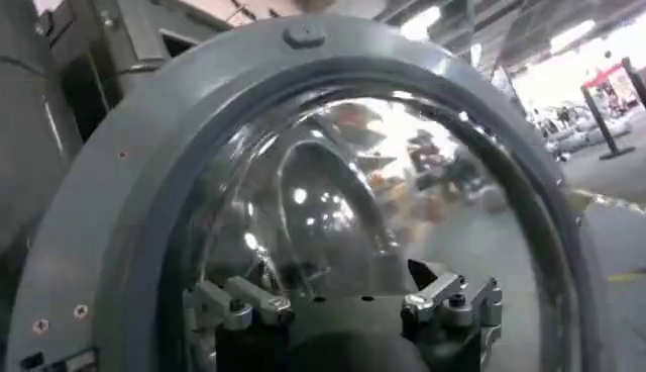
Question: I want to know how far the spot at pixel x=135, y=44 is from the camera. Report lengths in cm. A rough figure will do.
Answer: 38 centimetres.

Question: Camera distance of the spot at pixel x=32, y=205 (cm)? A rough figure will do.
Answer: 25 centimetres.

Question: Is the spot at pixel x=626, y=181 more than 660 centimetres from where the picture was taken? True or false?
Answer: False.

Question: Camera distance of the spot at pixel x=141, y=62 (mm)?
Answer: 378 millimetres.

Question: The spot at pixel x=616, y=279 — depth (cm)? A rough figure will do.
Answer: 127 centimetres.

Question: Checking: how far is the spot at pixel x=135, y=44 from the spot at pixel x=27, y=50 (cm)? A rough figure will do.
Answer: 11 centimetres.

